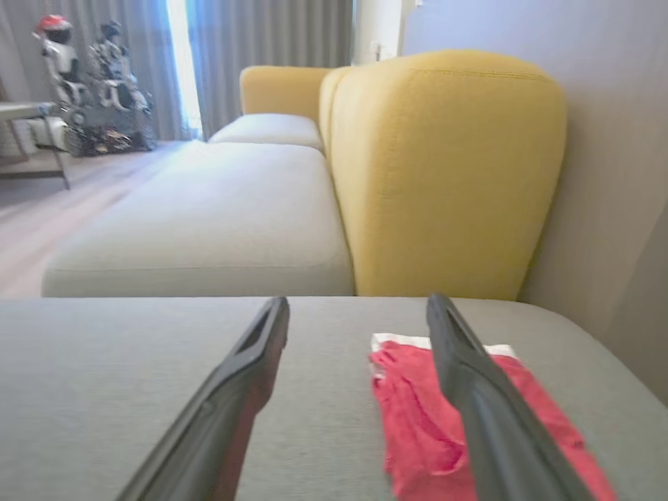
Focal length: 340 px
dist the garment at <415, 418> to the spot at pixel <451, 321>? Approximately 15.4 centimetres
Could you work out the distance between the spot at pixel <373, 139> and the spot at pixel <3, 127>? Approximately 336.4 centimetres
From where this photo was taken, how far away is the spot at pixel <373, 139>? Approximately 55.5 centimetres
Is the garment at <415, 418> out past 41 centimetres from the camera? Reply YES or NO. NO
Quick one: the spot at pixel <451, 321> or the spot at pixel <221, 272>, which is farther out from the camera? The spot at pixel <221, 272>
